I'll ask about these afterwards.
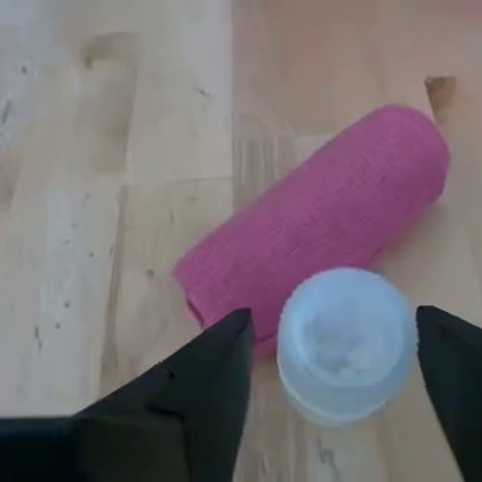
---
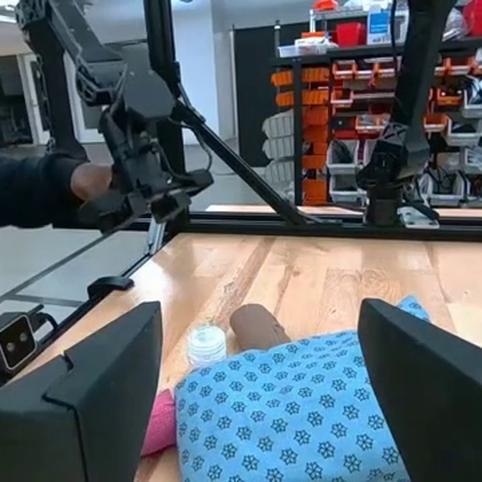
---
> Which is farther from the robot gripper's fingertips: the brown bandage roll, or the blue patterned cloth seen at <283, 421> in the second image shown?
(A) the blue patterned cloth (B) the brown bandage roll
(B) the brown bandage roll
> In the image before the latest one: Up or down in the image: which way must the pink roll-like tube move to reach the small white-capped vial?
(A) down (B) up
(A) down
